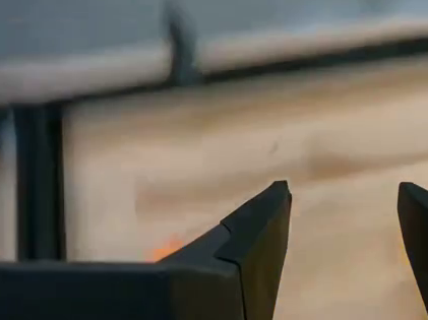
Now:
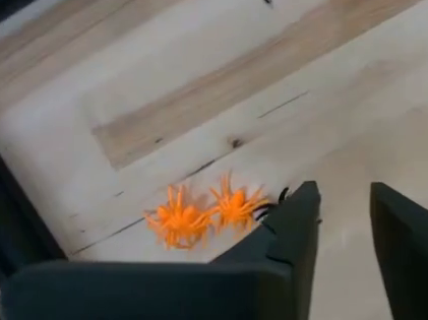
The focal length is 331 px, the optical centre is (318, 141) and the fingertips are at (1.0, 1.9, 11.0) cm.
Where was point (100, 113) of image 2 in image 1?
[149, 175]
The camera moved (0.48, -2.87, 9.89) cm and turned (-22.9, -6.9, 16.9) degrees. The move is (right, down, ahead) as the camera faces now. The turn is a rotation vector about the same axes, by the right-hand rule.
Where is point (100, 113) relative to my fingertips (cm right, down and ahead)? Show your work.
Match in image 1: (149, 175)
Lens distortion: small
Corrected for the turn = (149, 175) rotated by (22.9, 6.9, -16.9) degrees = (192, 85)
Shift in x = 192 - 100 = 92 px
Pixels from centre = 192 - 318 = -126 px
Depth = (focal length * move right - pixels from centre * move ahead) / shift = (331 * 0.48 - (-126) * 9.89) / 92 = (158.88 - (-1246.14)) / 92 = 1405.02 / 92 = 15.3 cm
Right of the camera = (x - centre x) * depth / focal length = (100 - 318) * 15.3 / 331 = -10.1 cm
Down from the camera = (y - centre y) * depth / focal length = (113 - 141) * 15.3 / 331 = -1.3 cm
Offset = (right, down, depth) - fingertips = (-10.1, -1.3, 15.3) - (1.0, 1.9, 11.0) = (-11.1, -3.2, 4.3) cm
Would the fingertips close on that exact spot? no
